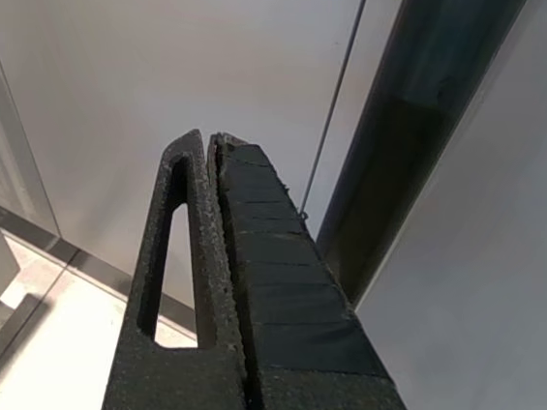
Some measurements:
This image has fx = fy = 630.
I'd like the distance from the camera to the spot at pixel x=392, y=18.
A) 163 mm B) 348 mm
B
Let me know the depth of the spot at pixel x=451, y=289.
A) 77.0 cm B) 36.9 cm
B
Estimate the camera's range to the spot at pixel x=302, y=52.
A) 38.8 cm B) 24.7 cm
A
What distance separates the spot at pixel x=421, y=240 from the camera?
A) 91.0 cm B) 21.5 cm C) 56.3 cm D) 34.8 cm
D
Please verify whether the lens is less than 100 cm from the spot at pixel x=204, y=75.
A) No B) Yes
B
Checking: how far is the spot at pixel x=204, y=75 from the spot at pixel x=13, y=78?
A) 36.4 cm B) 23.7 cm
B
